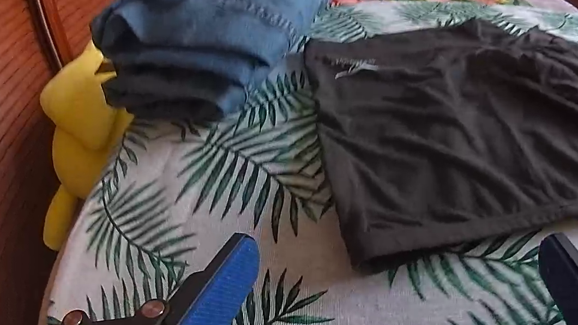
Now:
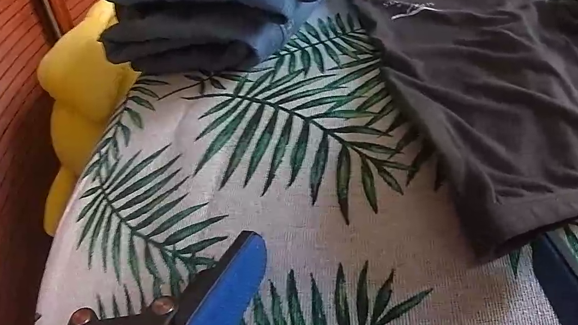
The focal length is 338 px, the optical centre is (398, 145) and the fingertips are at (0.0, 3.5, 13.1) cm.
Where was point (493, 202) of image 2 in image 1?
[363, 232]
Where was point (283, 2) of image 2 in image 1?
[241, 72]
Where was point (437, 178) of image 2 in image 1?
[337, 214]
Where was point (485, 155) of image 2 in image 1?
[378, 197]
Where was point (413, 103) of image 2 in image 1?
[328, 156]
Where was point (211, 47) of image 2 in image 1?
[189, 102]
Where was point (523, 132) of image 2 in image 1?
[417, 177]
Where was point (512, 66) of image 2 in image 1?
[424, 120]
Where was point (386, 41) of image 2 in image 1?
[324, 99]
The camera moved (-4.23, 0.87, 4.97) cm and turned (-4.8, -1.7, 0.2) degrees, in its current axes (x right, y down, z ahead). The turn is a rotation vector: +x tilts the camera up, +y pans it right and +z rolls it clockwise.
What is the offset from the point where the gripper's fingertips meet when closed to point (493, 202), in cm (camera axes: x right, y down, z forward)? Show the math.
Same point in image 1: (363, 232)
Lens distortion: small
Without the rotation = (363, 232) rotated by (4.8, 1.7, -0.2) degrees = (374, 202)
Parallax in x = 374 - 493 = -119 px
Pixels from centre = 374 - 398 = -24 px
Depth = (focal length × move right - pixels from centre × move ahead) / parallax = (338 × (-4.23) - (-24) × 4.97) / (-119) = (-1429.74 - (-119.28)) / (-119) = -1310.46 / (-119) = 11.0 cm
Right of the camera = (x - centre x) × depth / focal length = (493 - 398) × 11.0 / 338 = 3.1 cm
Down from the camera = (y - centre y) × depth / focal length = (202 - 145) × 11.0 / 338 = 1.9 cm
From the fingertips = (right, down, depth) - fingertips = (3.1, 1.9, 11.0) - (0.0, 3.5, 13.1) = (3.1, -1.6, -2.1) cm
Would closing now pinch that exact spot? no
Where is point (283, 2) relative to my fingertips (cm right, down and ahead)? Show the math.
Same point in image 1: (241, 72)
Lens distortion: too large to triangulate
Depth by eye ≈ 16.8 cm
Right of the camera ≈ -6.4 cm
Down from the camera ≈ -7.9 cm
From the fingertips = (right, down, depth) - fingertips = (-6.4, -7.9, 16.8) - (0.0, 3.5, 13.1) = (-6.4, -11.4, 3.7) cm
Would closing now pinch that exact spot? no
